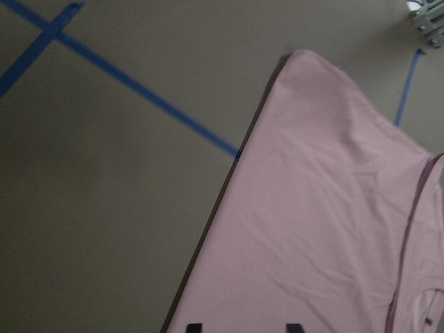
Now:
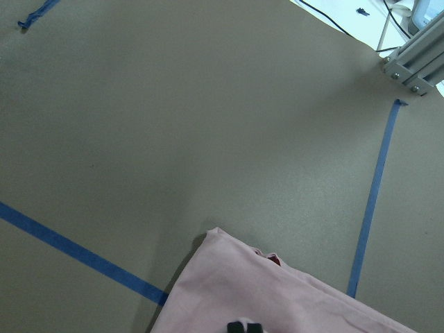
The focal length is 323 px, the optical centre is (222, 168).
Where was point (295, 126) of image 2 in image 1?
[350, 60]
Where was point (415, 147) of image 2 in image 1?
[427, 89]
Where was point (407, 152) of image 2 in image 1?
[421, 92]
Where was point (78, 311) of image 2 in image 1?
[215, 179]
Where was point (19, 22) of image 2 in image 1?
out of view
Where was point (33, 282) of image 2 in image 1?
[185, 156]
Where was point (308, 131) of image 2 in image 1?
[358, 65]
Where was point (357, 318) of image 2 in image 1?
[382, 205]
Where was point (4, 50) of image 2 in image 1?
out of view
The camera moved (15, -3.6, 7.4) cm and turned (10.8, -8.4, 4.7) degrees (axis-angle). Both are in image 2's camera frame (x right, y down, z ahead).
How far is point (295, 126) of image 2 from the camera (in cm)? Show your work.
In image 1: (350, 60)
Lens distortion: small
Without the rotation = (350, 60) rotated by (-10.8, 8.4, -4.7) degrees = (393, 107)
Disparity in x = 393 - 295 = 98 px
Pixels from centre = 393 - 222 = 171 px
Depth = (focal length × move right - pixels from centre × move ahead) / disparity = (323 × 15 - 171 × 7.4) / 98 = (4845 - 1265.4) / 98 = 3579.6 / 98 = 36.5 cm
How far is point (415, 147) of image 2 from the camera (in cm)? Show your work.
In image 1: (427, 89)
Lens distortion: small
Without the rotation = (427, 89) rotated by (-10.8, 8.4, -4.7) degrees = (486, 127)
Disparity in x = 486 - 415 = 71 px
Pixels from centre = 486 - 222 = 264 px
Depth = (focal length × move right - pixels from centre × move ahead) / disparity = (323 × 15 - 264 × 7.4) / 71 = (4845 - 1953.6) / 71 = 2891.4 / 71 = 40.7 cm
